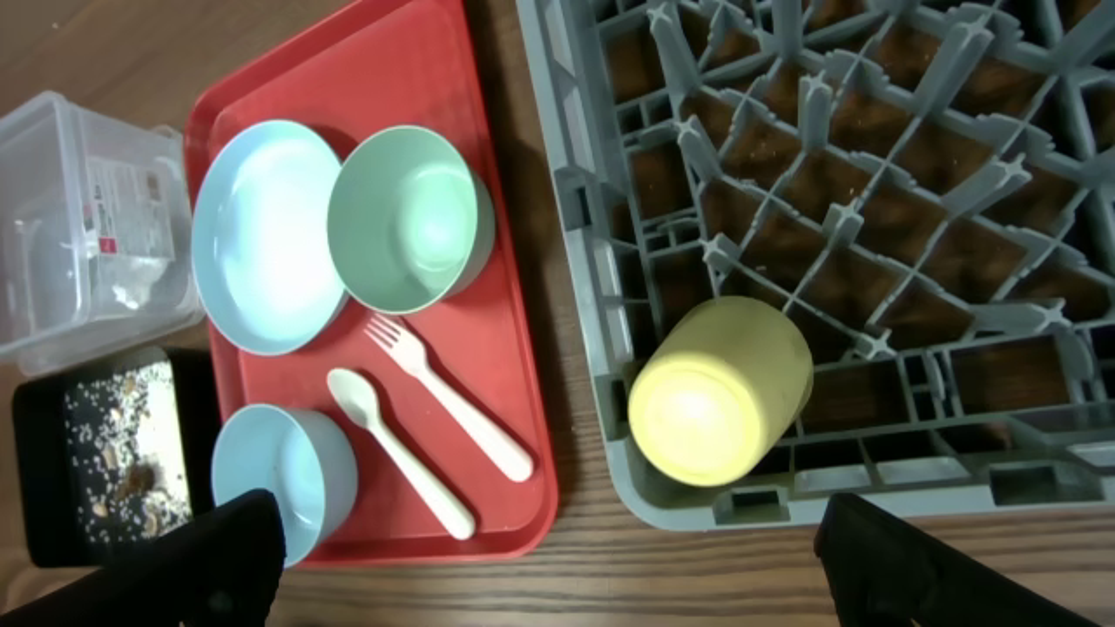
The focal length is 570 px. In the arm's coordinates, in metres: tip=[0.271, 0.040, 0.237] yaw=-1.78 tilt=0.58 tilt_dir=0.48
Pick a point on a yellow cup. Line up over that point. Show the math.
Yellow cup: pixel (722, 389)
Where the gripper would land: (688, 404)
Gap right in the image ≈ 0.013 m
Gap up in the image ≈ 0.007 m
Image right, in the arm's axes = (cos(yaw), sin(yaw)) = (cos(-1.78), sin(-1.78)) = (-0.208, -0.978)
Image up, in the arm's axes = (-sin(yaw), cos(yaw)) = (0.978, -0.208)
Move = gap right × image right + gap up × image up = 0.013 × (-0.208, -0.978) + 0.007 × (0.978, -0.208) = (0.004, -0.014) m
Goal = tip + move = (0.271, 0.040) + (0.004, -0.014) = (0.275, 0.026) m
Length of the move = √(0.004² + (-0.014)²) = 0.015 m
Lined up to begin with (within 0.02 m)? 0.015 < 0.02, so yes
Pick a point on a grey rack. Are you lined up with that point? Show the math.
Grey rack: pixel (833, 157)
Where the gripper would land: (688, 404)
Gap right in the image ≈ 0.058 m
Gap up in the image ≈ 0.119 m
Image right, in the arm's axes = (cos(yaw), sin(yaw)) = (cos(-1.78), sin(-1.78)) = (-0.208, -0.978)
Image up, in the arm's axes = (-sin(yaw), cos(yaw)) = (0.978, -0.208)
Move = gap right × image right + gap up × image up = 0.058 × (-0.208, -0.978) + 0.119 × (0.978, -0.208) = (0.104, -0.081) m
Goal = tip + move = (0.271, 0.040) + (0.104, -0.081) = (0.375, -0.041) m
Length of the move = √(0.104² + (-0.081)²) = 0.132 m
Lined up (within 0.02 m)? 0.132 ≥ 0.02, so no
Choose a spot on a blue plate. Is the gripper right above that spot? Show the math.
Blue plate: pixel (269, 284)
Where the gripper would land: (688, 404)
Gap right in the image ≈ -0.361 m
Gap up in the image ≈ 0.060 m
Image right, in the arm's axes = (cos(yaw), sin(yaw)) = (cos(-1.78), sin(-1.78)) = (-0.208, -0.978)
Image up, in the arm's axes = (-sin(yaw), cos(yaw)) = (0.978, -0.208)
Move = gap right × image right + gap up × image up = -0.361 × (-0.208, -0.978) + 0.060 × (0.978, -0.208) = (0.134, 0.341) m
Goal = tip + move = (0.271, 0.040) + (0.134, 0.341) = (0.405, 0.381) m
Length of the move = √(0.134² + 0.341²) = 0.366 m
Lined up (within 0.02 m)? 0.366 ≥ 0.02, so no
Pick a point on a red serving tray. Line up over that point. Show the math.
Red serving tray: pixel (373, 72)
Where the gripper would land: (688, 404)
Gap right in the image ≈ -0.252 m
Gap up in the image ≈ 0.218 m
Image right, in the arm's axes = (cos(yaw), sin(yaw)) = (cos(-1.78), sin(-1.78)) = (-0.208, -0.978)
Image up, in the arm's axes = (-sin(yaw), cos(yaw)) = (0.978, -0.208)
Move = gap right × image right + gap up × image up = -0.252 × (-0.208, -0.978) + 0.218 × (0.978, -0.208) = (0.266, 0.201) m
Goal = tip + move = (0.271, 0.040) + (0.266, 0.201) = (0.537, 0.241) m
Length of the move = √(0.266² + 0.201²) = 0.333 m
Lined up to begin with (within 0.02 m)? 0.333 ≥ 0.02, so no
